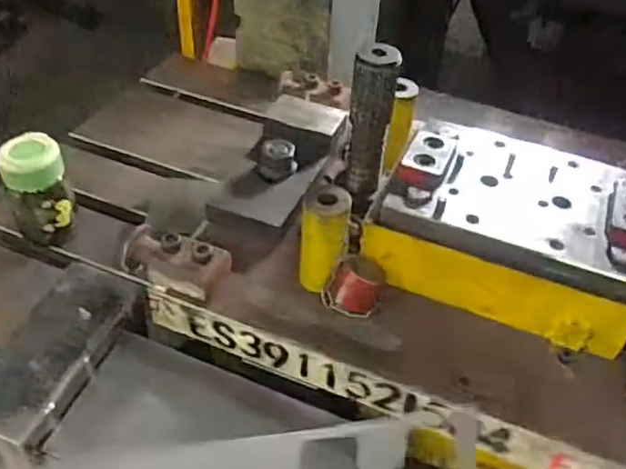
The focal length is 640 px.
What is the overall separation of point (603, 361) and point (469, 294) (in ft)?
0.403

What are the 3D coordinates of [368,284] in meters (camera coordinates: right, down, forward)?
(0.048, 0.043, 0.539)

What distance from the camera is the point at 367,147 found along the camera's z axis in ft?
1.947

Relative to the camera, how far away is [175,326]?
59.3 cm

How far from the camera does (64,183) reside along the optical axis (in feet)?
2.496

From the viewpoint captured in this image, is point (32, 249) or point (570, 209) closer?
point (570, 209)

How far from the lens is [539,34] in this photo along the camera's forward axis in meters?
2.105

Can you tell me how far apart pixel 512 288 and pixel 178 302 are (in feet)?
0.956

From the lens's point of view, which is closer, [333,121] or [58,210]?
[333,121]

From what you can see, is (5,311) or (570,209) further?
(5,311)

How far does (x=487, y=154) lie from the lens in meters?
0.600

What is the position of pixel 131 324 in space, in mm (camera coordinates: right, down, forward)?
(-165, 82, 582)

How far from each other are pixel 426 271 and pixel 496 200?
0.087 metres

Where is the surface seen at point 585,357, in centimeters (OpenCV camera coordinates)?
(22.9, 10.4, 53.1)

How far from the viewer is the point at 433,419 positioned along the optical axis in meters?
0.511

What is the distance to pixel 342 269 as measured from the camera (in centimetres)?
54.8

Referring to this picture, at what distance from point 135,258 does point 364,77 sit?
258 mm

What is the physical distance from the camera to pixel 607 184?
22.63 inches

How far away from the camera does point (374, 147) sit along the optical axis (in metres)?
0.593

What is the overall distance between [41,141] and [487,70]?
1.922 meters

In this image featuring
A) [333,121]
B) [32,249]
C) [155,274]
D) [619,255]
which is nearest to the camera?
[619,255]

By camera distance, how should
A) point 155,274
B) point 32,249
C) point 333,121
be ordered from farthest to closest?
point 32,249 → point 333,121 → point 155,274

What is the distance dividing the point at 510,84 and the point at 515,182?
5.957 feet
